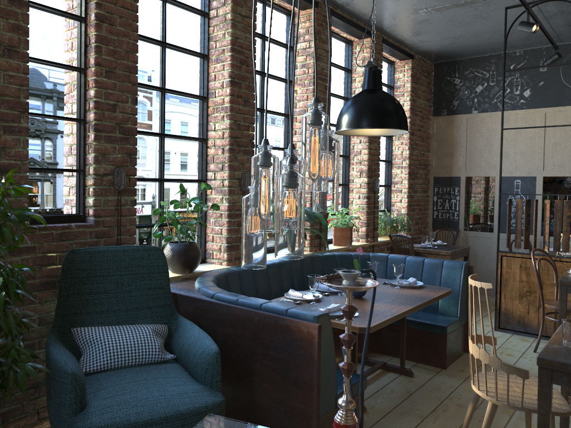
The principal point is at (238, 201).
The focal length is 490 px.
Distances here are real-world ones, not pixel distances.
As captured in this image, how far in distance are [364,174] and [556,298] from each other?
2.26m

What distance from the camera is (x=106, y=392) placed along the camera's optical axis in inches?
88.0

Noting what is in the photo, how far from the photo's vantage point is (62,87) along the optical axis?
295 cm

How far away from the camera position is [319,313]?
8.12 ft

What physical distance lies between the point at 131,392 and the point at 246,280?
66.7 inches

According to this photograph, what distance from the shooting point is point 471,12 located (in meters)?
5.16

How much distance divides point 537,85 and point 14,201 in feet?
21.3

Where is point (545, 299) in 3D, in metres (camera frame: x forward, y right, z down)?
(4.80, 3.00, 0.96)

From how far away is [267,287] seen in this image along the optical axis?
3964 mm

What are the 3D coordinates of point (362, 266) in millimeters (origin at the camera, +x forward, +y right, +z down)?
(4734, 1190, 630)

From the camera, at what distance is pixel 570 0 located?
4806 mm

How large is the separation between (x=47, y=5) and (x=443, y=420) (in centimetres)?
350

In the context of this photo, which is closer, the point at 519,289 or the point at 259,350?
the point at 259,350

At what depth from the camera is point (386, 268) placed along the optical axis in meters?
4.68

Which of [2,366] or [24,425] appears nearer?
[2,366]

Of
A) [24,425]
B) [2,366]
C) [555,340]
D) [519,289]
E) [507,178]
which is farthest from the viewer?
[507,178]

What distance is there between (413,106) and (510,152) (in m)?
1.41

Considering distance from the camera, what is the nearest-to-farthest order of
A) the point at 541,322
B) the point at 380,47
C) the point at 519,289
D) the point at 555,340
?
the point at 555,340
the point at 541,322
the point at 519,289
the point at 380,47

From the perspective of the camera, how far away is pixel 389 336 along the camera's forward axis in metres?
4.28

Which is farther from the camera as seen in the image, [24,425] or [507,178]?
[507,178]

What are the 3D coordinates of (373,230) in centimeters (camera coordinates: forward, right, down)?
(589, 162, 35)

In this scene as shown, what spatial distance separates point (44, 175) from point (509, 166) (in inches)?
237

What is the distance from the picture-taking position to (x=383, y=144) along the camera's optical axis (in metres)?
6.70
